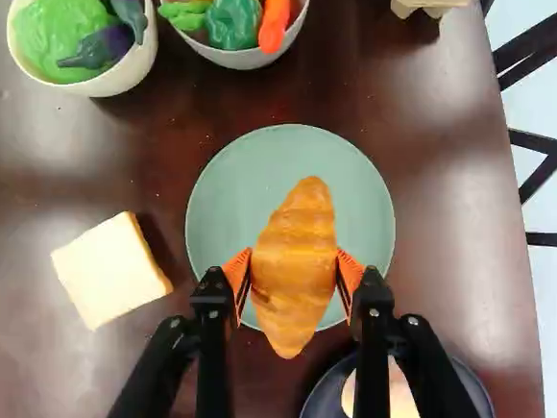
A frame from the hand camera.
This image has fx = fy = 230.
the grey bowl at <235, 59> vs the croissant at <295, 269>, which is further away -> grey bowl
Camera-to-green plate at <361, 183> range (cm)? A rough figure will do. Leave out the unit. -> 28
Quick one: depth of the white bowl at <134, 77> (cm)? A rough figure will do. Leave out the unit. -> 29
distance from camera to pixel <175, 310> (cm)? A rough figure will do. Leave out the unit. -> 30
